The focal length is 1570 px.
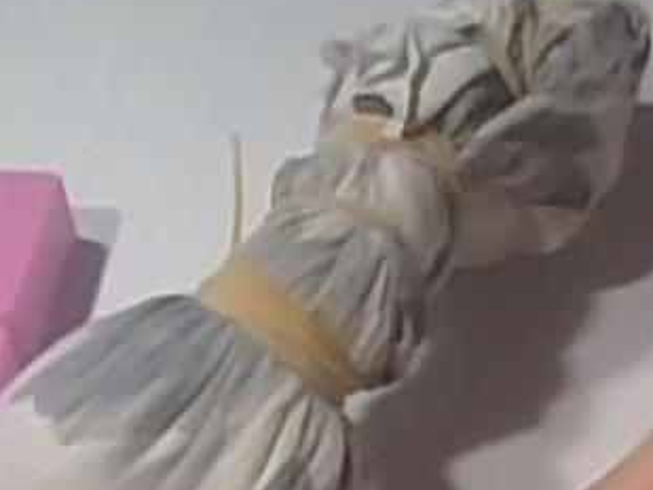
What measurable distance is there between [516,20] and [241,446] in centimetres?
10.8

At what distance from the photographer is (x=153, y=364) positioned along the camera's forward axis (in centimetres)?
24.4

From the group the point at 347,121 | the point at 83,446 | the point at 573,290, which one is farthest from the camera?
the point at 573,290

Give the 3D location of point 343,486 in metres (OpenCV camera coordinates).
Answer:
(0.003, 0.038, 0.246)

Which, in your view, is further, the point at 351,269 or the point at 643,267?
the point at 643,267

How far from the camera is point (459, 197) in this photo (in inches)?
10.82

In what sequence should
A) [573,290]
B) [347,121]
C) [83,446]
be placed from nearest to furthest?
1. [83,446]
2. [347,121]
3. [573,290]

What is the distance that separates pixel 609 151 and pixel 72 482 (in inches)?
4.83

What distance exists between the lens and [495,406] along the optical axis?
29.1cm

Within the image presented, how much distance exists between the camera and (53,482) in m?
0.23

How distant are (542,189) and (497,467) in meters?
0.05

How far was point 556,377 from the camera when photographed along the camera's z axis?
296mm

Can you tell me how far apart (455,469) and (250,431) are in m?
0.06

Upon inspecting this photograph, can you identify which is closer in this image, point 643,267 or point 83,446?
point 83,446

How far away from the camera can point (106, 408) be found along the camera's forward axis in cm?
23.8

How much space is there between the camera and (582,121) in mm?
290

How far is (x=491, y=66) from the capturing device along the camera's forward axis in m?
0.29

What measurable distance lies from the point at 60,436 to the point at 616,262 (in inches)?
5.13

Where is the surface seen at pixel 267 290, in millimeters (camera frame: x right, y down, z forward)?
(-10, 7, 254)

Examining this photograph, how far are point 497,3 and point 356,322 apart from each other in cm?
7.9

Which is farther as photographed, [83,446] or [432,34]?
[432,34]

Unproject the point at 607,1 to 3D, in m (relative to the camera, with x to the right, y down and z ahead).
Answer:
(0.054, -0.047, 0.306)

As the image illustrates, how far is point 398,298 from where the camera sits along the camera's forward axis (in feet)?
0.85
